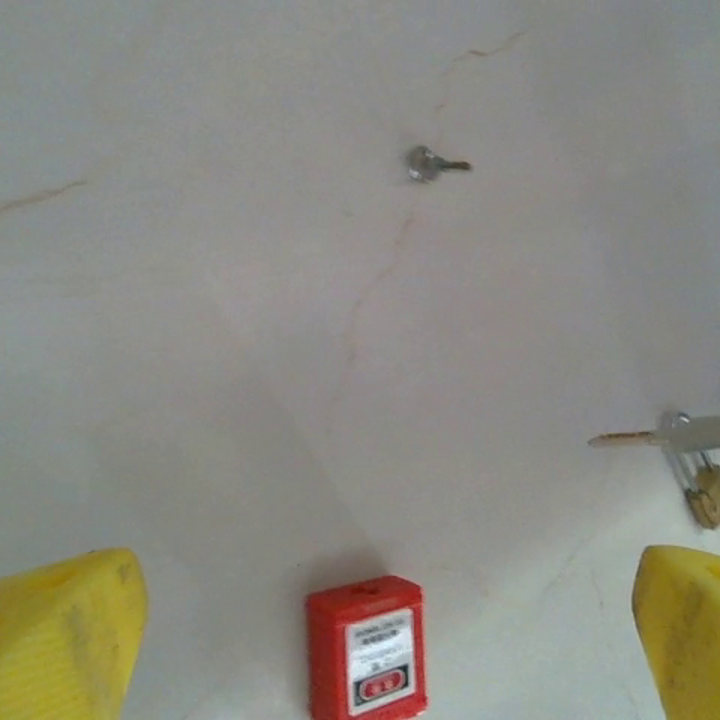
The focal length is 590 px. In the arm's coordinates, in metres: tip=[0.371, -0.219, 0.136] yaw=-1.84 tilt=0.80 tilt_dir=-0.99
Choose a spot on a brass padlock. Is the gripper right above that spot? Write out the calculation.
Brass padlock: at (708, 497)
Where the gripper would land: (184, 507)
Gap right in the image ≈ 0.298 m
Gap up in the image ≈ -0.016 m
Image right, in the arm's axes = (cos(yaw), sin(yaw)) = (cos(-1.84), sin(-1.84)) = (-0.266, -0.964)
Image up, in the arm's axes = (-sin(yaw), cos(yaw)) = (0.964, -0.266)
Move = gap right · image right + gap up · image up = 0.298 · (-0.266, -0.964) + (-0.016) · (0.964, -0.266) = (-0.095, -0.283) m
Target = tip + move = (0.371, -0.219) + (-0.095, -0.283) = (0.276, -0.502) m
Length of the move = √((-0.095)² + (-0.283)²) = 0.299 m
Lined up (within 0.02 m)? 0.299 ≥ 0.02, so no
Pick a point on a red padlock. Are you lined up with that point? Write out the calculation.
Red padlock: at (366, 650)
Where the gripper would land: (184, 507)
Gap right in the image ≈ 0.058 m
Gap up in the image ≈ -0.051 m
Image right, in the arm's axes = (cos(yaw), sin(yaw)) = (cos(-1.84), sin(-1.84)) = (-0.266, -0.964)
Image up, in the arm's axes = (-sin(yaw), cos(yaw)) = (0.964, -0.266)
Move = gap right · image right + gap up · image up = 0.058 · (-0.266, -0.964) + (-0.051) · (0.964, -0.266) = (-0.065, -0.042) m
Target = tip + move = (0.371, -0.219) + (-0.065, -0.042) = (0.306, -0.261) m
Length of the move = √((-0.065)² + (-0.042)²) = 0.077 m
Lined up (within 0.02 m)? 0.077 ≥ 0.02, so no
